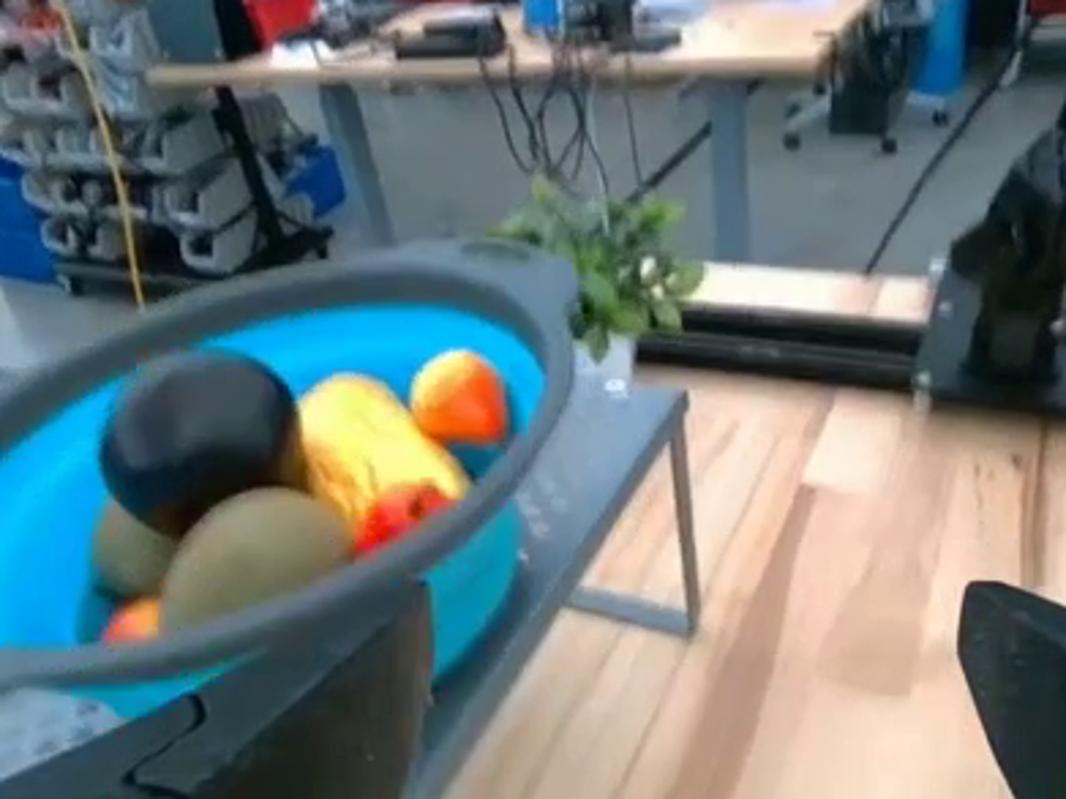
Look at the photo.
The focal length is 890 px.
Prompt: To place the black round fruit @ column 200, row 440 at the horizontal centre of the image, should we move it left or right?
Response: right

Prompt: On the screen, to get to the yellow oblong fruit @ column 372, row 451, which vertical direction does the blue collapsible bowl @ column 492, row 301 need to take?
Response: down

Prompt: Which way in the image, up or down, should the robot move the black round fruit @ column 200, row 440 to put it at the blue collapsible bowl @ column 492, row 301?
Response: up

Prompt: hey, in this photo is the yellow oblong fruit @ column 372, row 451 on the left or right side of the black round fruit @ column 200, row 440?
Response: right

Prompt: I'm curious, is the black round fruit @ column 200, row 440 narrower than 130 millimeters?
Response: yes

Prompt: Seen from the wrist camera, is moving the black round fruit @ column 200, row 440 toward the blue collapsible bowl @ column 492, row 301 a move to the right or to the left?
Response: right

